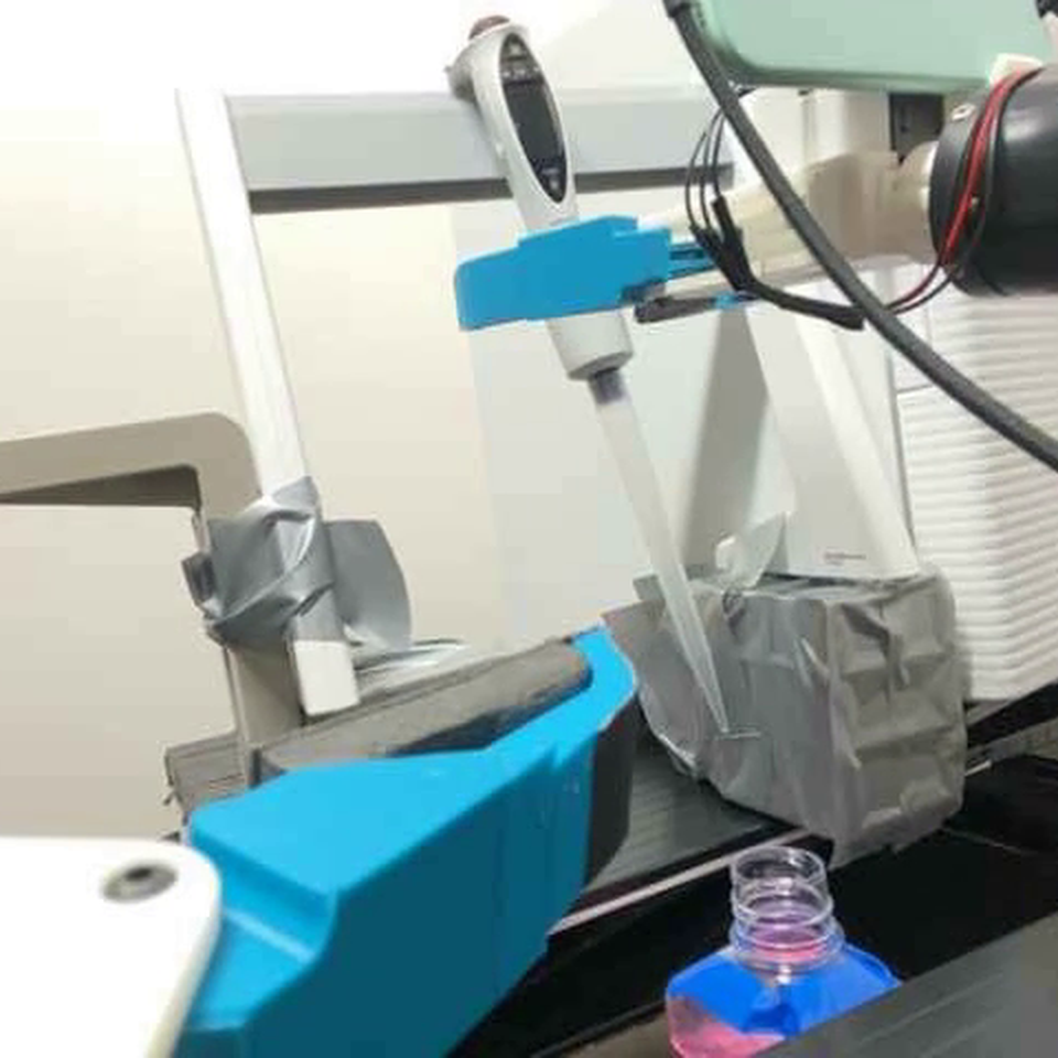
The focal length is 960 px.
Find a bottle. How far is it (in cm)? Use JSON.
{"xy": [787, 975], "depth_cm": 34.5}
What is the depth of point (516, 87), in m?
0.447
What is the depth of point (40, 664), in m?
1.088
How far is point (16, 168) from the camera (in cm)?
102.8
